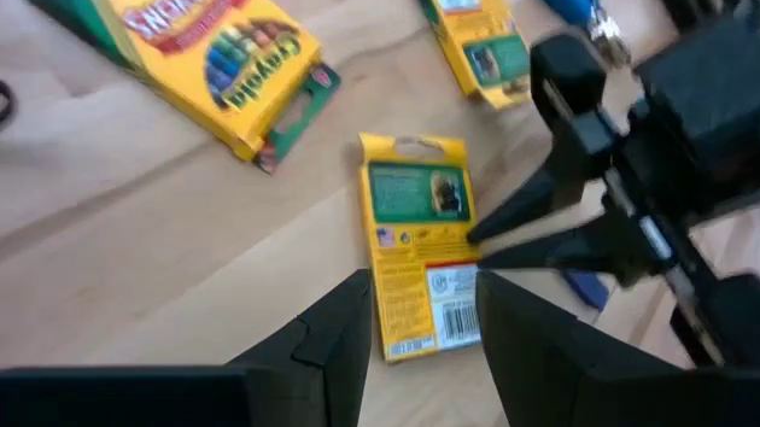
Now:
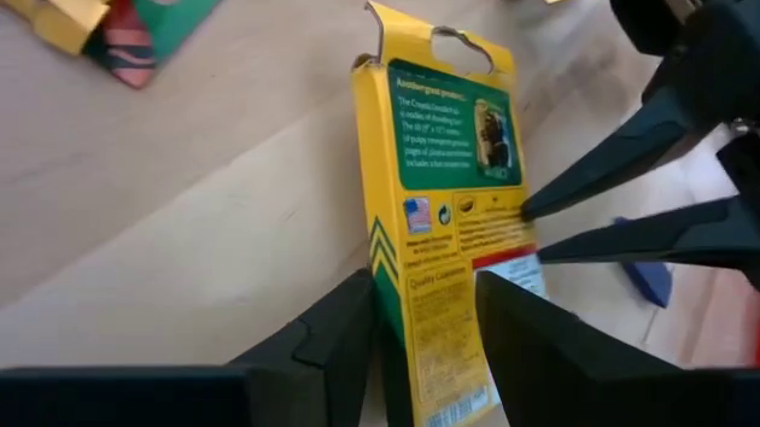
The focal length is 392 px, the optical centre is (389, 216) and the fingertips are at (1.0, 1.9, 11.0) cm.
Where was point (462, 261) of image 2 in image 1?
[418, 263]
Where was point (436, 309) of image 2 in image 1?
[398, 287]
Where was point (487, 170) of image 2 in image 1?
[440, 213]
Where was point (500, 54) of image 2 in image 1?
[451, 146]
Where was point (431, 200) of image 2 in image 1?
[395, 229]
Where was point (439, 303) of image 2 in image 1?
[401, 284]
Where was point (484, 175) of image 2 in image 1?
[437, 216]
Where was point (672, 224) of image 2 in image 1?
[545, 245]
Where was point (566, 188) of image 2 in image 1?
[492, 224]
